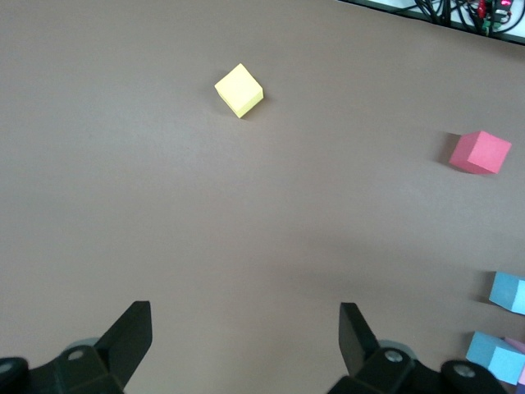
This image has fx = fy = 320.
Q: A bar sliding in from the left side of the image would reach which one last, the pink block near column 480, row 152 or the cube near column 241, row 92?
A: the pink block
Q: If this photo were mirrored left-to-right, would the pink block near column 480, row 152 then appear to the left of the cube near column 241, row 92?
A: yes
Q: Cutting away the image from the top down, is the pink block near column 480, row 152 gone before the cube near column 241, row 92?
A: no
